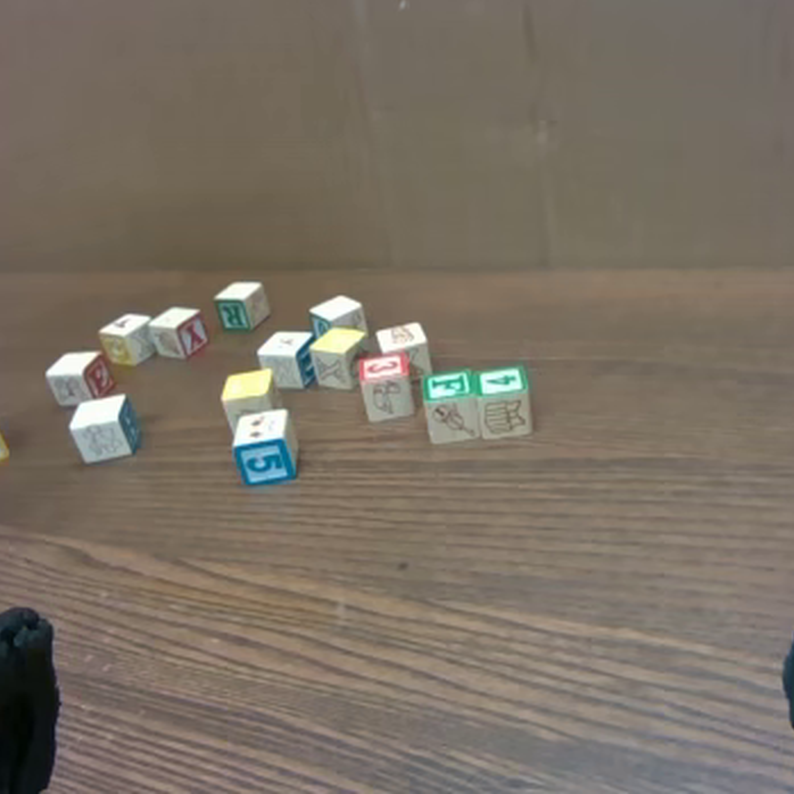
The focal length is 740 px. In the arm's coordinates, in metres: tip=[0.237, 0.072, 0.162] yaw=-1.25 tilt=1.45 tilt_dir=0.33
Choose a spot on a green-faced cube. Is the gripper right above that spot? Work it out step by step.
Green-faced cube: at (449, 387)
Going straight down, the gripper lands: below the picture
Error right in the picture ≈ -0.016 m
Error up in the picture ≈ 0.304 m
Picture right, in the arm's axes = (cos(yaw), sin(yaw)) = (cos(-1.25), sin(-1.25)) = (0.315, -0.949)
Picture up, in the arm's axes = (-sin(yaw), cos(yaw)) = (0.949, 0.315)
Move = error right × picture right + error up × picture up = -0.016 × (0.315, -0.949) + 0.304 × (0.949, 0.315) = (0.283, 0.111) m
New position = tip + move = (0.237, 0.072) + (0.283, 0.111) = (0.520, 0.183) m
Length of the move = √(0.283² + 0.111²) = 0.304 m
Lined up (within 0.02 m)? 0.304 ≥ 0.02, so no
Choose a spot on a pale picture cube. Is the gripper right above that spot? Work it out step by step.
Pale picture cube: at (105, 419)
Going straight down, the gripper lands: below the picture
Error right in the picture ≈ -0.233 m
Error up in the picture ≈ 0.317 m
Picture right, in the arm's axes = (cos(yaw), sin(yaw)) = (cos(-1.25), sin(-1.25)) = (0.315, -0.949)
Picture up, in the arm's axes = (-sin(yaw), cos(yaw)) = (0.949, 0.315)
Move = error right × picture right + error up × picture up = -0.233 × (0.315, -0.949) + 0.317 × (0.949, 0.315) = (0.227, 0.321) m
New position = tip + move = (0.237, 0.072) + (0.227, 0.321) = (0.464, 0.393) m
Length of the move = √(0.227² + 0.321²) = 0.393 m
Lined up (within 0.02 m)? 0.393 ≥ 0.02, so no
